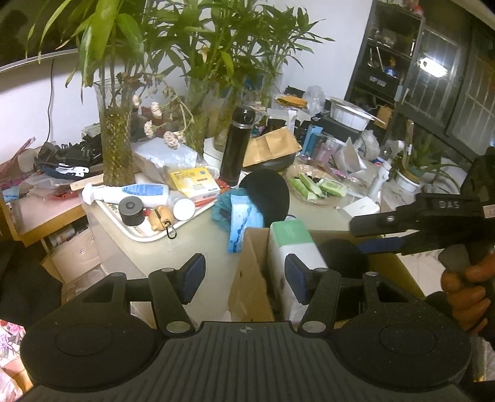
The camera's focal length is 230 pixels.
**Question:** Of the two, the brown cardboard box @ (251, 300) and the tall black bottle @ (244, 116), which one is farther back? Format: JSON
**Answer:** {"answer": "tall black bottle"}

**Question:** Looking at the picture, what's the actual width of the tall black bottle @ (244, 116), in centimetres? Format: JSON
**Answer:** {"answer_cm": 5.9}

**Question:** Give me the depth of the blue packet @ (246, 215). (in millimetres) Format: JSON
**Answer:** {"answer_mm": 488}

